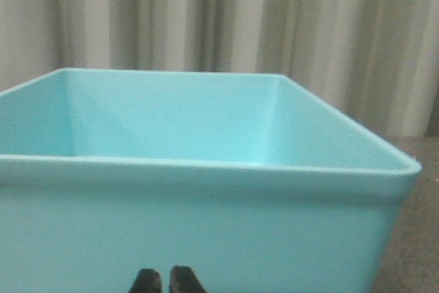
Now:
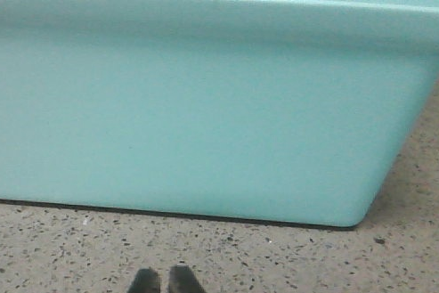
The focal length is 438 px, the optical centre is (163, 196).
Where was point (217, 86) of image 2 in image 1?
[208, 228]
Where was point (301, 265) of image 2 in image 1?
out of view
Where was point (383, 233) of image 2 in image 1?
out of view
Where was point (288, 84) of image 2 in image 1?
[268, 226]
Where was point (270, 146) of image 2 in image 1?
[258, 277]
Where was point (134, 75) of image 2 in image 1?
[136, 220]
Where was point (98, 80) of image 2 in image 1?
[105, 225]
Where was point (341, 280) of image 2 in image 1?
out of view
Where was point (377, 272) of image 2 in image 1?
out of view
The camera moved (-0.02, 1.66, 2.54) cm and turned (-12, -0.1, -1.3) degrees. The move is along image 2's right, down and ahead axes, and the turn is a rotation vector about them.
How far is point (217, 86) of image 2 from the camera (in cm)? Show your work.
Same point in image 1: (208, 228)
Lens distortion: small
Without the rotation = (208, 228) rotated by (12, 0.1, 1.3) degrees = (209, 137)
Parallax in y = 137 − 86 = 51 px
Pixels from centre = 137 − 196 = -59 px
Depth = (focal length × move down − pixels from centre × move ahead) ÷ parallax = (438 × 1.66 − (-59) × 2.54) ÷ 51 = (727.08 − (-149.86)) ÷ 51 = 876.94 ÷ 51 = 17.2 cm
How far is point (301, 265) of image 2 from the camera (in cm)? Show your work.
Same point in image 1: out of view, so can't triangulate
Depth by eye ≈ 20.0 cm
